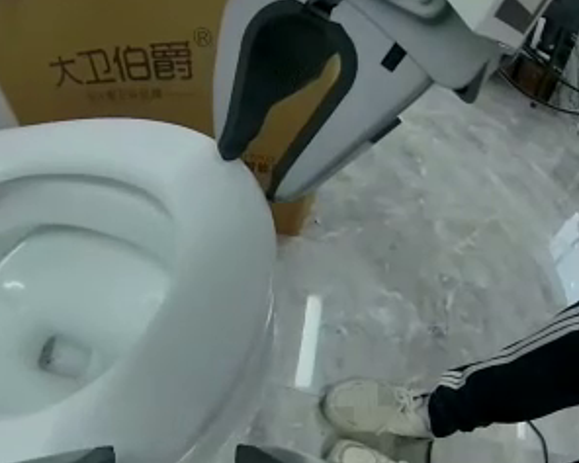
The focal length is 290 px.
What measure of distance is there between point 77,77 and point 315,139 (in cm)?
65.4

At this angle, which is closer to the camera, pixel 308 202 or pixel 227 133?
pixel 227 133

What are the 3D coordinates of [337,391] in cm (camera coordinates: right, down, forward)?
(10.1, 27.8, 50.0)

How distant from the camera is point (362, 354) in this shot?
605mm

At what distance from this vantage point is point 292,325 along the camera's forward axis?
62.2 centimetres

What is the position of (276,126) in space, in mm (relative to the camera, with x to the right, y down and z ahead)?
(-18, -208, 606)

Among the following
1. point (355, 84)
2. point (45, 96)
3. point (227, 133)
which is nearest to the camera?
point (355, 84)

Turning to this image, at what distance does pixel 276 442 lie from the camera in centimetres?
44.9

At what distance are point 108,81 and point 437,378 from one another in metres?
0.93

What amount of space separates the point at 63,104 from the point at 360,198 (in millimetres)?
841

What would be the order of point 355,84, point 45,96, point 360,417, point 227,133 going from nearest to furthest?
point 355,84, point 227,133, point 360,417, point 45,96

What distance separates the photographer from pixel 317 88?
0.54 m

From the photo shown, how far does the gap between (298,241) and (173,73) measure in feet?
1.57

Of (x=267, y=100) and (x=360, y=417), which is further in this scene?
(x=360, y=417)

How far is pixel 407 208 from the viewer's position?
0.96m

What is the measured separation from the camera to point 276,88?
7.01 inches

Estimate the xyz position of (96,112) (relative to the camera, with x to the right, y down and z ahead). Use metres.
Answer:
(-0.409, -0.301, 0.581)

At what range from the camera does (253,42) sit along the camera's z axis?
146 mm

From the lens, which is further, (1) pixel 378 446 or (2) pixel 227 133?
(1) pixel 378 446

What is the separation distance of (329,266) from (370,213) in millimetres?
248

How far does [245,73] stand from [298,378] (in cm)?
53.5

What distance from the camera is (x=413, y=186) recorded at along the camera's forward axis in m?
1.05

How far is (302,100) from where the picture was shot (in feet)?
1.86
